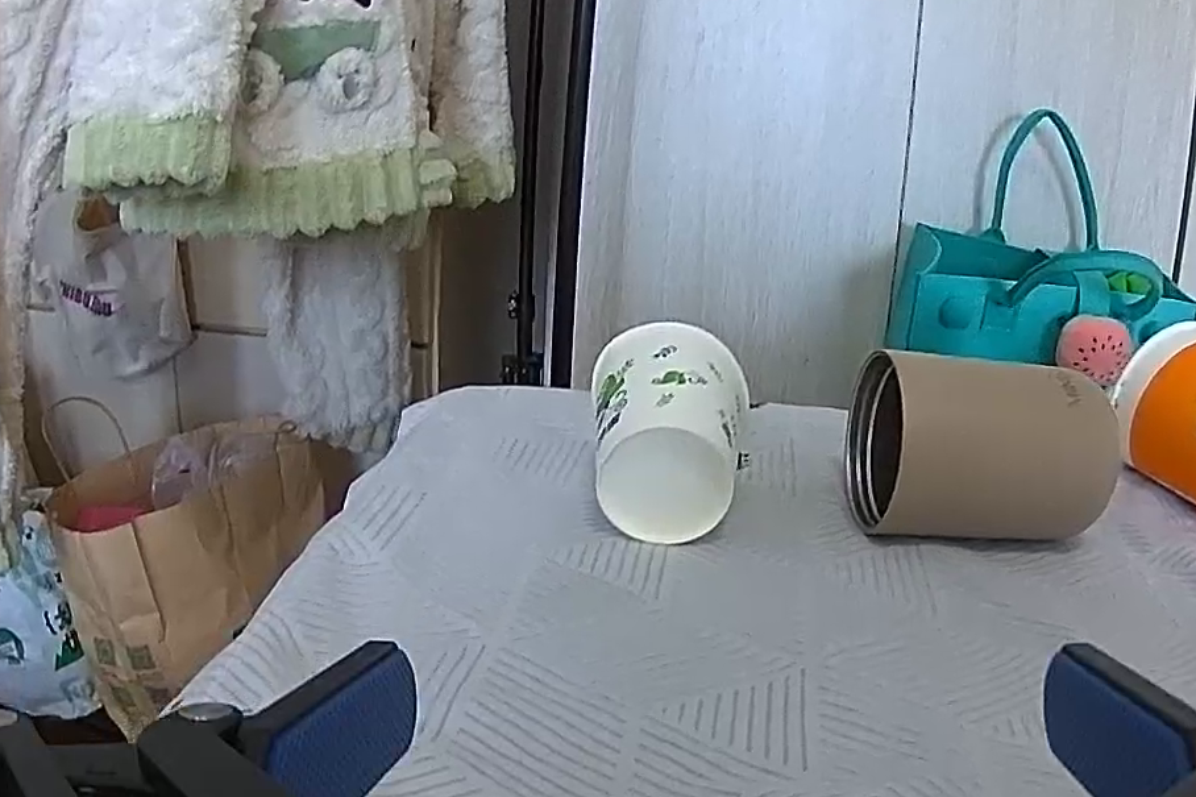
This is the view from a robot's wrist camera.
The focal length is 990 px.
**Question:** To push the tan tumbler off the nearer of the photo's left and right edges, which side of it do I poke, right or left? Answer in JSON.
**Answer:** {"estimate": "left"}

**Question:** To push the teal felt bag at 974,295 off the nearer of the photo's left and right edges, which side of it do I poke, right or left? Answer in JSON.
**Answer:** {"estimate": "left"}

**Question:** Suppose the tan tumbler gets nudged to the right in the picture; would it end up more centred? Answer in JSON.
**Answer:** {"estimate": "no"}

